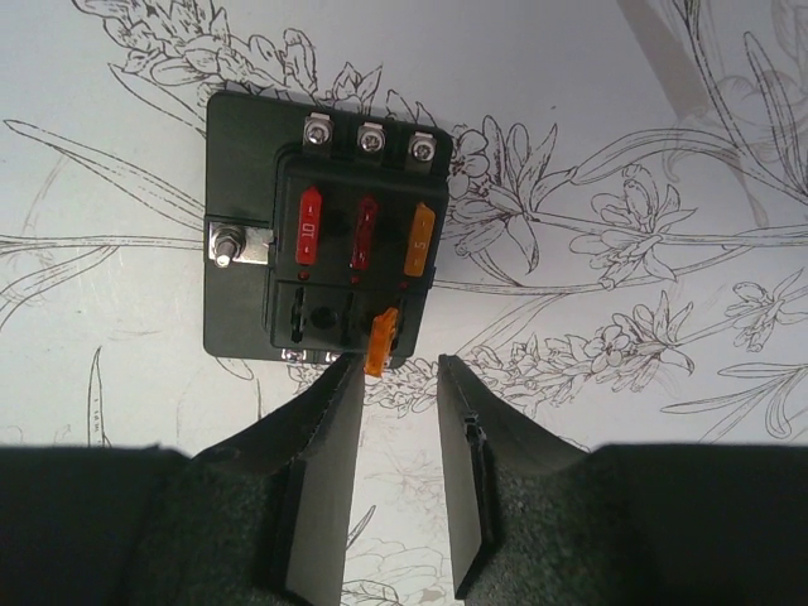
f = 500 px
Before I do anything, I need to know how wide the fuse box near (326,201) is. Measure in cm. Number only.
7.0
